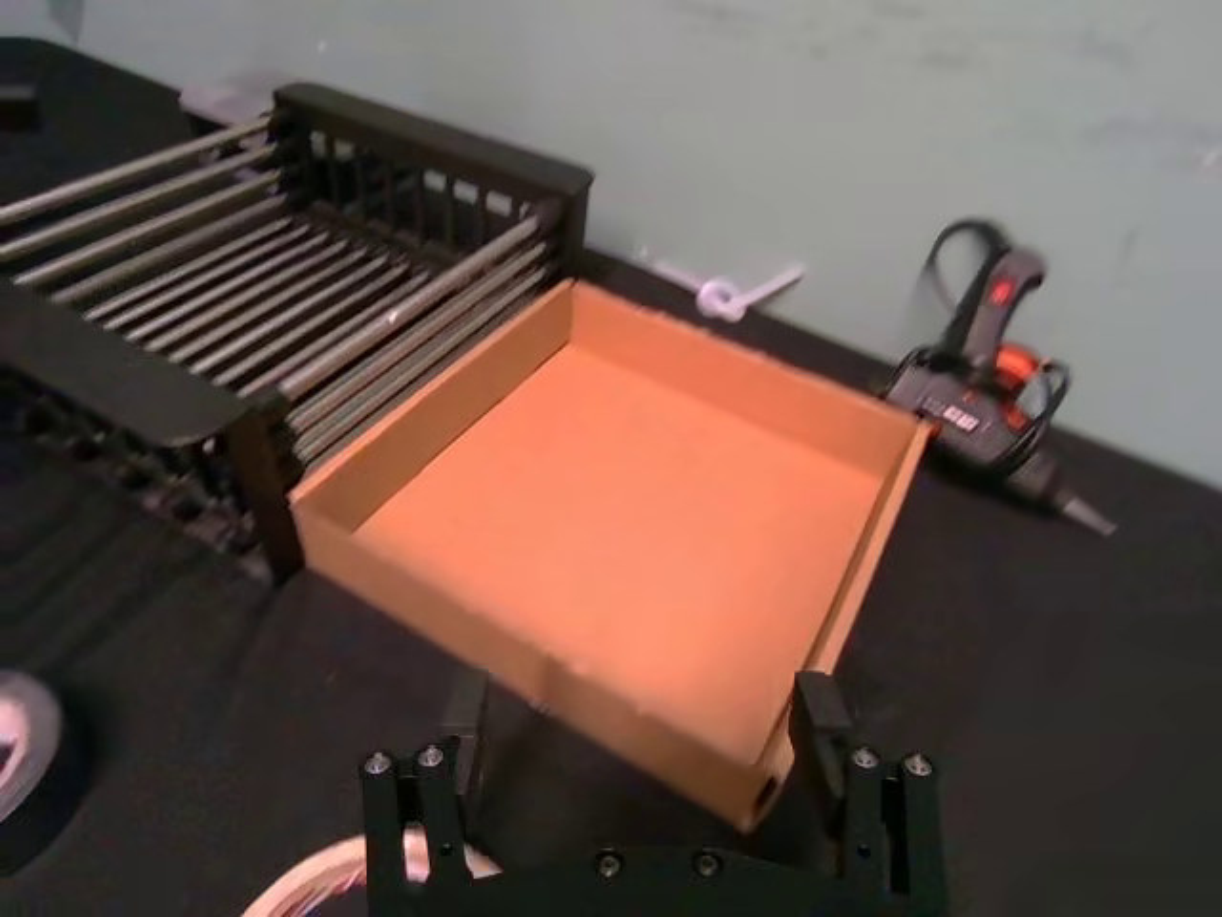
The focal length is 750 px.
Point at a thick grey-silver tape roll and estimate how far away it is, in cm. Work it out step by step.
Location: (41, 749)
Edge pixels: (42, 686), (42, 851)
Apparent size = 851 - 686 = 165 px
Real size ≈ 4.7 cm
Depth = focal length * real size / apparent size = 750 * 4.7 / 165 = 21.4 cm
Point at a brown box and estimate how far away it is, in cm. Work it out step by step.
Location: (634, 514)
Edge pixels: (422, 388), (846, 634)
Apparent size = sqrt((846 - 422)^2 + (634 - 388)^2) = 490 px
Real size ≈ 20.1 cm
Depth = focal length * real size / apparent size = 750 * 20.1 / 490 = 30.8 cm
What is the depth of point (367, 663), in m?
0.28
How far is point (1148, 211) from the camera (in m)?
0.34
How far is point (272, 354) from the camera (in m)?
0.38
